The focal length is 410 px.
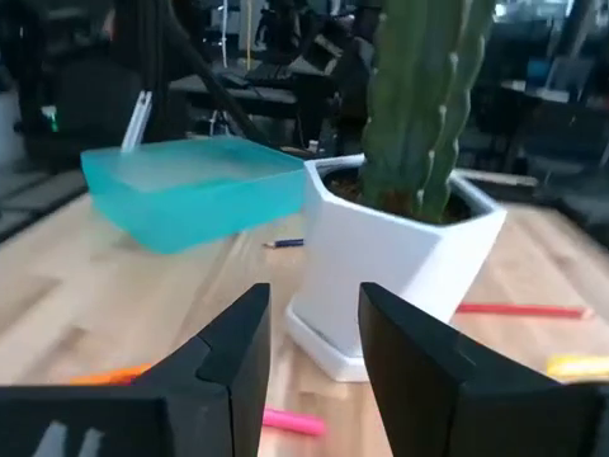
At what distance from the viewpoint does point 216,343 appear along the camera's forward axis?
6.9cm

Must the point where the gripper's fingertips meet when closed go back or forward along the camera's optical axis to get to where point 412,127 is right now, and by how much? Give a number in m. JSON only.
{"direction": "forward", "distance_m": 0.148}

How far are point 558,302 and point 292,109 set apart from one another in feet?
3.014

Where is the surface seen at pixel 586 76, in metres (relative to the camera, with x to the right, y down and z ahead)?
(1.470, -0.792, 2.221)

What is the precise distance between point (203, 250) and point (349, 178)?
20.6 cm

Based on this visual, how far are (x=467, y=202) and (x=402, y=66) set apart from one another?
0.119 metres

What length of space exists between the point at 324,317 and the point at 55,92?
30.65 inches

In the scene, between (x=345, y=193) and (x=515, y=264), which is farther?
(x=515, y=264)

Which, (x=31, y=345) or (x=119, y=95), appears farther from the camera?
(x=119, y=95)

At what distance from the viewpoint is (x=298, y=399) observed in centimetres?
28.9

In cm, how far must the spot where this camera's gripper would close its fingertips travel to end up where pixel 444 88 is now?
18.2

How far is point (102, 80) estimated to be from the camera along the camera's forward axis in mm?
834

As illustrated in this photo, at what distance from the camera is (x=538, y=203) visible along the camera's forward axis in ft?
2.466

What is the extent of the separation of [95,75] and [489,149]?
291.9 cm

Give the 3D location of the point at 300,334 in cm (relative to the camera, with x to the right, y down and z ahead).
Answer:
(-0.4, 8.5, 33.0)

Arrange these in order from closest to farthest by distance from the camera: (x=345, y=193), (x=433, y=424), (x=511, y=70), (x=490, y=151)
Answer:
(x=433, y=424)
(x=345, y=193)
(x=511, y=70)
(x=490, y=151)

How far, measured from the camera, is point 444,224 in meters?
0.290

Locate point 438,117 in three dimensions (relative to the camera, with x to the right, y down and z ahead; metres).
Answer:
(0.079, -0.066, 0.250)

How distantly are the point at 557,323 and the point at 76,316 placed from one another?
0.451 m

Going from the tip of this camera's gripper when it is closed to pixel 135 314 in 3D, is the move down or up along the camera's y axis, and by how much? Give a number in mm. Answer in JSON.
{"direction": "down", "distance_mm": 54}

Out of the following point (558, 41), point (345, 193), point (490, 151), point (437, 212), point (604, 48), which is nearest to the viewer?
point (437, 212)

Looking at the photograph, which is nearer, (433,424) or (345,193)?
(433,424)

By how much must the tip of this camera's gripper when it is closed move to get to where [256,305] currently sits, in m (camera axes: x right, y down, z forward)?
(-0.014, -0.002, -0.022)

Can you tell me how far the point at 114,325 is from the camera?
324 millimetres

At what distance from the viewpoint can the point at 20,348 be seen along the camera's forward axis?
0.942 feet

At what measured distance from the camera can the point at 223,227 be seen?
0.487m

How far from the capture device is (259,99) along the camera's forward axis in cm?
119.6
